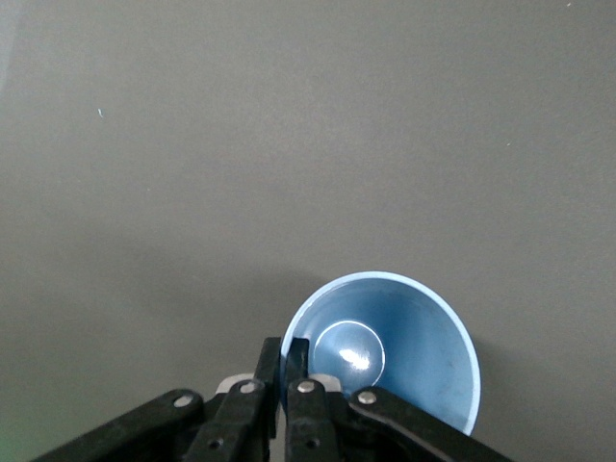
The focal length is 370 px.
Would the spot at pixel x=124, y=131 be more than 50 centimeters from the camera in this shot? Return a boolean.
false
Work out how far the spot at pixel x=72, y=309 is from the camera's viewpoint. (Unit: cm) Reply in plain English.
It's roughly 33.7 centimeters from the lens.
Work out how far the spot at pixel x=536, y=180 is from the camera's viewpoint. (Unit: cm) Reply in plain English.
About 22.2 centimeters from the camera.
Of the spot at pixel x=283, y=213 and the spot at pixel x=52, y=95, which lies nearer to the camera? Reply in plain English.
The spot at pixel x=283, y=213 is in front.
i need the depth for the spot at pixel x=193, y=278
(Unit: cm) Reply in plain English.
Close to 29.7 centimeters.
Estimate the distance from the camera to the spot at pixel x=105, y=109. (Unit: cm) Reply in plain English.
That's 33.4 centimeters.
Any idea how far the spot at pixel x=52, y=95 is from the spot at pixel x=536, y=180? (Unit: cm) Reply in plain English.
About 42.0 centimeters apart.
